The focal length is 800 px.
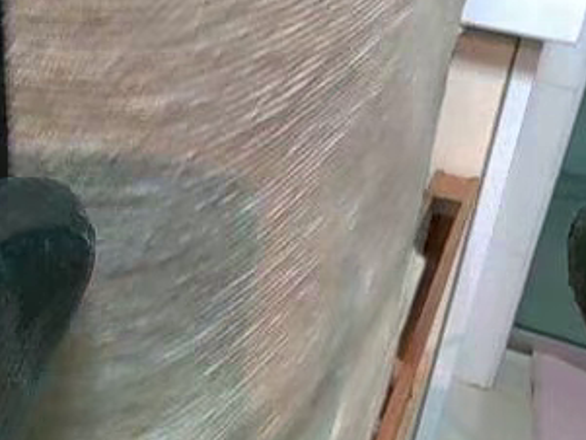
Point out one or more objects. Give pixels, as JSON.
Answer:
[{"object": "cloth", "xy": [257, 69]}]

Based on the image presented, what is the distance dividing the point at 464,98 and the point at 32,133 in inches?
22.20

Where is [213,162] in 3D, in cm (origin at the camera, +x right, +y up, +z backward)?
(-1.4, 1.0, -13.3)

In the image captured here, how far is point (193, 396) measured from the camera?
0.160m

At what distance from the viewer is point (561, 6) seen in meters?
0.576

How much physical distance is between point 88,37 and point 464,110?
0.567 m

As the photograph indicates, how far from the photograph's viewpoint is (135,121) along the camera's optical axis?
0.119m

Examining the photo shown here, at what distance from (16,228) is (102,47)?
4.0 cm

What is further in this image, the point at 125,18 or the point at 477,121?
the point at 477,121

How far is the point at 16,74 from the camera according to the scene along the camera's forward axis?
0.359 feet

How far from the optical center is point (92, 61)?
0.111 meters

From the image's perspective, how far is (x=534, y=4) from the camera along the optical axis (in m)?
0.578

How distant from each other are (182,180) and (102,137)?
1.7 cm

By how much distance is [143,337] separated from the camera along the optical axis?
140 millimetres

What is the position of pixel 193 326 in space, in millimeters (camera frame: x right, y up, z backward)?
(-19, -20, -150)

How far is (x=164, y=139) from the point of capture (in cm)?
12.3
